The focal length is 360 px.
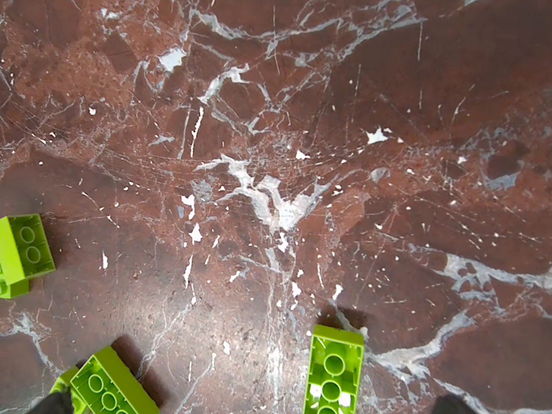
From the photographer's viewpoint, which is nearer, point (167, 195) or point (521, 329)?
point (521, 329)

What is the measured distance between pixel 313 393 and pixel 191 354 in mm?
95

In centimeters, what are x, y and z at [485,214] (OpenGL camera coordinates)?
(12.6, -0.4, -23.3)

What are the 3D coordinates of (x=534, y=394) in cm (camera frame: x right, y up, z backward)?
(15.3, -10.5, -23.3)

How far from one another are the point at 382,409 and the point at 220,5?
0.284m

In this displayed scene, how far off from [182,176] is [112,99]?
0.272ft

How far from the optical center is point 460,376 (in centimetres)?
24.0

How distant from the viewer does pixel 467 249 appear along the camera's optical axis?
0.774ft

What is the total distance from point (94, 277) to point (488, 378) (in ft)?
0.943

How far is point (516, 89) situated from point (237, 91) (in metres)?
0.173

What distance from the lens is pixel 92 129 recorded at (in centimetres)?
28.2

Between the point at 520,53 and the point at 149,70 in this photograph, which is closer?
the point at 520,53

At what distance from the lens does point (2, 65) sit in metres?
0.296

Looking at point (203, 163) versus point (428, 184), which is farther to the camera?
point (203, 163)

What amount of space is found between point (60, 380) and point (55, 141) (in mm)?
182

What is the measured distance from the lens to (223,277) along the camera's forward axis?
0.876 ft

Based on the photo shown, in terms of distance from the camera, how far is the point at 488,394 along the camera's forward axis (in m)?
0.238

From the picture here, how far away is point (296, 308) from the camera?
0.846 feet

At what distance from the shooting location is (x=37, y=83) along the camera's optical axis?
290mm

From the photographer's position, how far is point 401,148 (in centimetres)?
24.0

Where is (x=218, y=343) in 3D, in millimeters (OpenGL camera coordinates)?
(-44, -95, -270)
